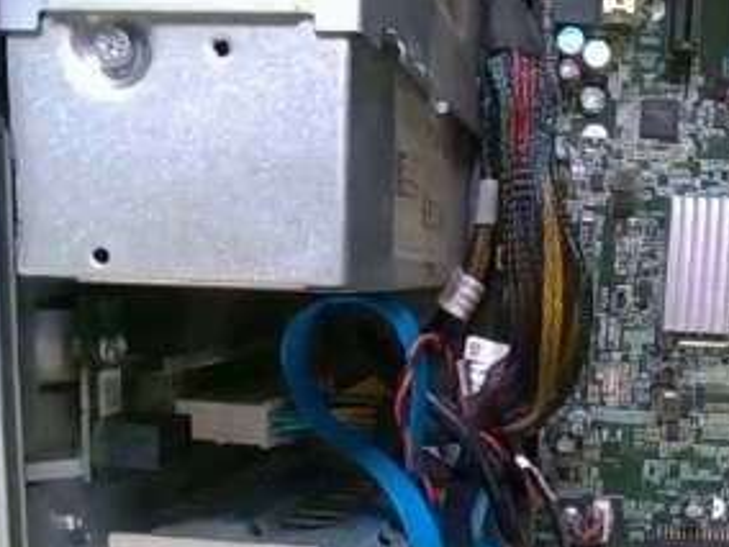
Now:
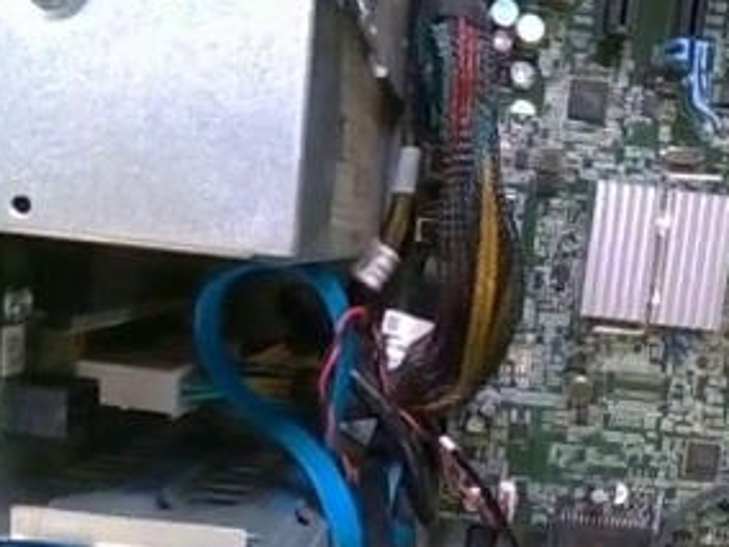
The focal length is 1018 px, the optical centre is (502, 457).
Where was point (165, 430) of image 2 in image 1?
[265, 462]
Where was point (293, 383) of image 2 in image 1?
[379, 411]
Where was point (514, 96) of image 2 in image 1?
[586, 121]
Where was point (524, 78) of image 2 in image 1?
[594, 102]
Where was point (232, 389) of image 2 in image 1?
[318, 419]
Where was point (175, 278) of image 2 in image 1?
[267, 319]
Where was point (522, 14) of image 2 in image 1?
[587, 40]
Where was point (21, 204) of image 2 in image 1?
[101, 255]
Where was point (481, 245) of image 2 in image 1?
[545, 265]
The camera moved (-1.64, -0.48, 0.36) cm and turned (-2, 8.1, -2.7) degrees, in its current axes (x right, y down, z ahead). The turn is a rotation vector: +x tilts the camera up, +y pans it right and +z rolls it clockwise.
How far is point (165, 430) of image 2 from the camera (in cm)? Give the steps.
Same point in image 1: (265, 462)
Lens distortion: small
Without the rotation = (265, 462) rotated by (2, -8.1, 2.7) degrees = (108, 411)
Shift in x = 108 - 165 = -57 px
Pixels from centre = 108 - 502 = -394 px
Depth = (focal length × move right - pixels from centre × move ahead) / shift = (1018 × (-1.64) - (-394) × 0.36) / (-57) = (-1669.52 - (-141.84)) / (-57) = -1527.68 / (-57) = 26.8 cm
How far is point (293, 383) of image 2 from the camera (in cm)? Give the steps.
Same point in image 1: (379, 411)
Lens distortion: small
Without the rotation = (379, 411) rotated by (2, -8.1, 2.7) degrees = (232, 364)
Shift in x = 232 - 293 = -61 px
Pixels from centre = 232 - 502 = -270 px
Depth = (focal length × move right - pixels from centre × move ahead) / shift = (1018 × (-1.64) - (-270) × 0.36) / (-61) = (-1669.52 - (-97.2)) / (-61) = -1572.32 / (-61) = 25.8 cm
